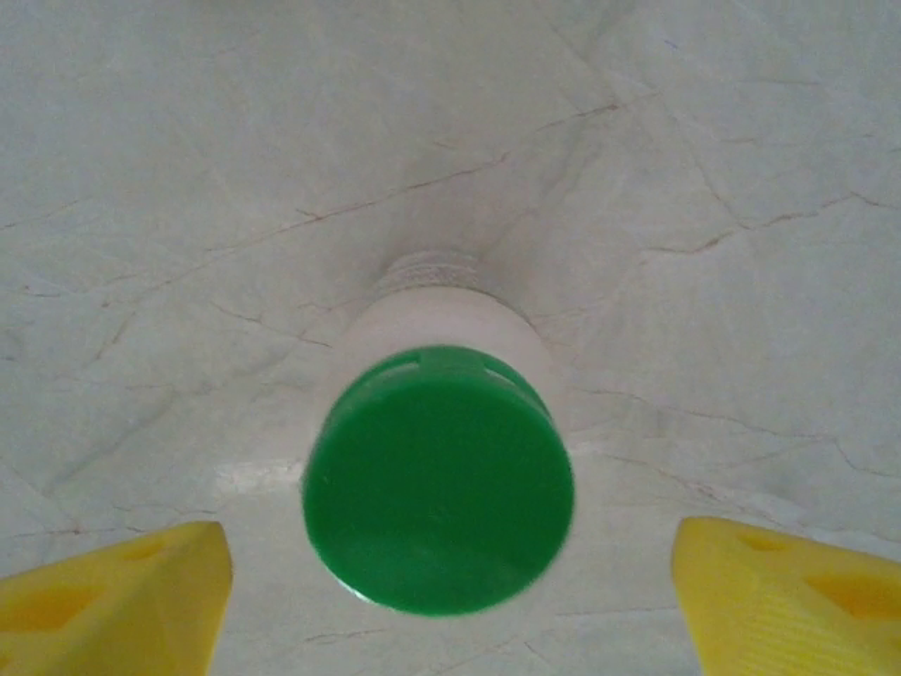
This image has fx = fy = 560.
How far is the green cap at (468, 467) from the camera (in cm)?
8.2
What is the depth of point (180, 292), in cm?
17.9
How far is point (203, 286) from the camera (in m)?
0.179
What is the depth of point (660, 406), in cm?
19.4
